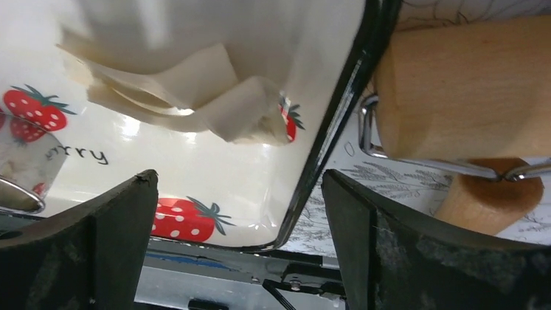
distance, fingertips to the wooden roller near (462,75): 3.8 in
